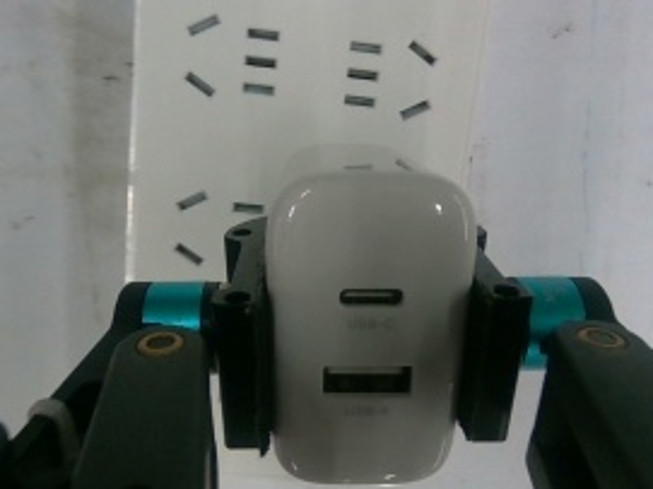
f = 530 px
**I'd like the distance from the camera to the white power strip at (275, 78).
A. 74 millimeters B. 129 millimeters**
B.

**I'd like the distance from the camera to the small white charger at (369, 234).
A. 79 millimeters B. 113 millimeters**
A.

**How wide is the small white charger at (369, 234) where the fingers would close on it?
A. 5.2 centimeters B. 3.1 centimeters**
B.

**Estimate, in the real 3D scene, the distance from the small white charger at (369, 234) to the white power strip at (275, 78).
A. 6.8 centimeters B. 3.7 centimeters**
A.

